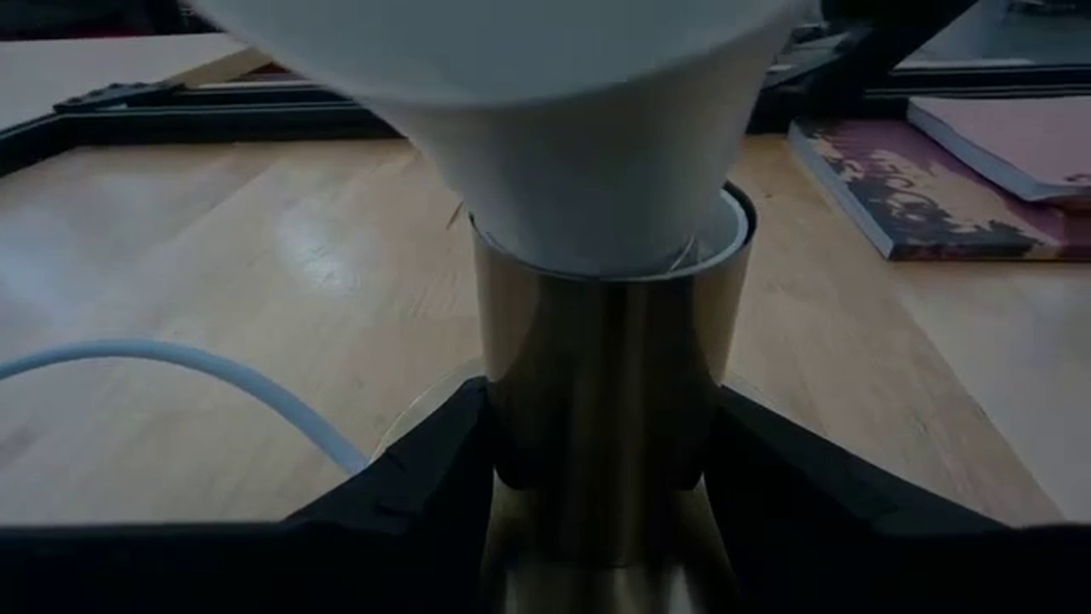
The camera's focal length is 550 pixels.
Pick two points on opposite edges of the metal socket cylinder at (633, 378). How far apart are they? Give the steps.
Actual size: about 3.6 cm
Endpoints: (487, 392), (723, 371)
Size in pixels = sqrt((723 - 487)^2 + (392 - 371)^2) = 237 px
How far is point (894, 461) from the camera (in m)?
0.134
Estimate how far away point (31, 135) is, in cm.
35.8
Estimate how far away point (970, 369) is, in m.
0.158
